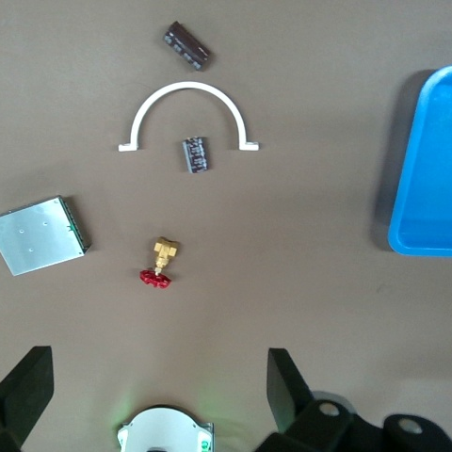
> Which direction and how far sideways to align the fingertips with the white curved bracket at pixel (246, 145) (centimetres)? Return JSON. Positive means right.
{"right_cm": 9.8}
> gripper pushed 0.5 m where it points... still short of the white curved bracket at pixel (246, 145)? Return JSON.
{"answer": false}
